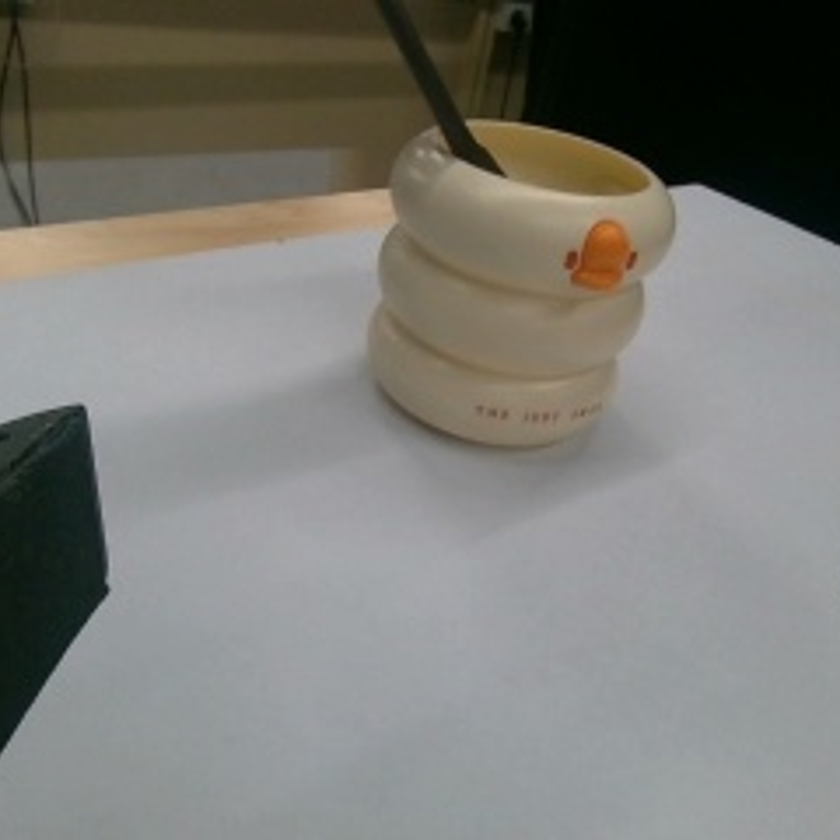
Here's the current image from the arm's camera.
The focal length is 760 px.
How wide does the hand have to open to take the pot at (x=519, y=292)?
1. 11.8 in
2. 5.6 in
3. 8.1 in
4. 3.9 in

4. 3.9 in

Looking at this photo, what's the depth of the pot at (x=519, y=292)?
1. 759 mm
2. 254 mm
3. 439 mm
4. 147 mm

2. 254 mm

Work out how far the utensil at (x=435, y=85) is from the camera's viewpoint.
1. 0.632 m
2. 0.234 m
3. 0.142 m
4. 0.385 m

2. 0.234 m

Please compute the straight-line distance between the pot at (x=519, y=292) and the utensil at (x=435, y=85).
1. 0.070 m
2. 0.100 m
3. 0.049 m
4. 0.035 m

1. 0.070 m

